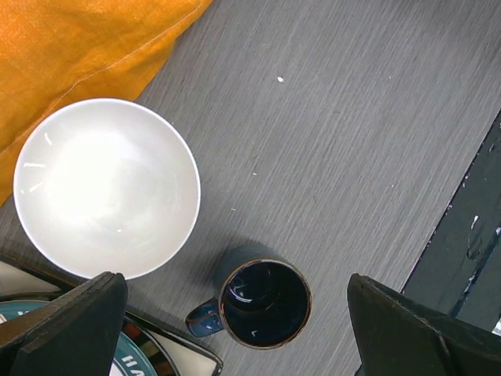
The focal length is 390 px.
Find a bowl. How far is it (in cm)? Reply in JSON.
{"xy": [107, 188], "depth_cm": 29.7}
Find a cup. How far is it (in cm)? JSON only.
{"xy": [263, 302], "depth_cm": 31.9}
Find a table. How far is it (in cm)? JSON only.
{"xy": [371, 144], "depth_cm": 33.8}
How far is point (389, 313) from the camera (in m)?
0.110
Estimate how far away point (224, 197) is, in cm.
32.6
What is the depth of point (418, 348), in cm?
9.2
